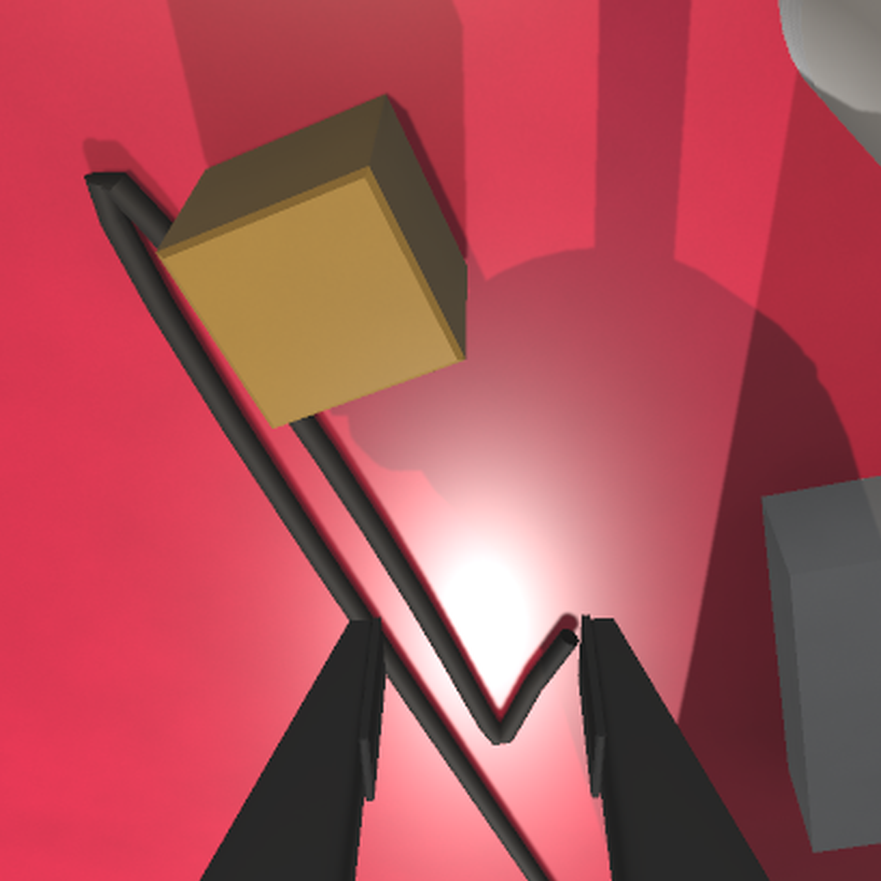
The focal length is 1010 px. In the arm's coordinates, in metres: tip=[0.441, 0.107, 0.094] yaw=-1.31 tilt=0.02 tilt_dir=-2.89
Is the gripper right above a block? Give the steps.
Block: at (322, 266)
Spot straight below the gripper: (479, 315)
Gap right in the picture ≈ -0.026 m
Gap up in the picture ≈ 0.031 m
Picture right, in the arm's axes = (cos(yaw), sin(yaw)) = (cos(-1.31), sin(-1.31)) = (0.258, -0.966)
Picture up, in the arm's axes = (-sin(yaw), cos(yaw)) = (0.966, 0.258)
Move = gap right × picture right + gap up × picture up = -0.026 × (0.258, -0.966) + 0.031 × (0.966, 0.258) = (0.023, 0.033) m
New position = tip + move = (0.441, 0.107) + (0.023, 0.033) = (0.464, 0.140) m
Distance to move = √(0.023² + 0.033²) = 0.040 m
Lined up (within 0.02 m)? 0.040 ≥ 0.02, so no
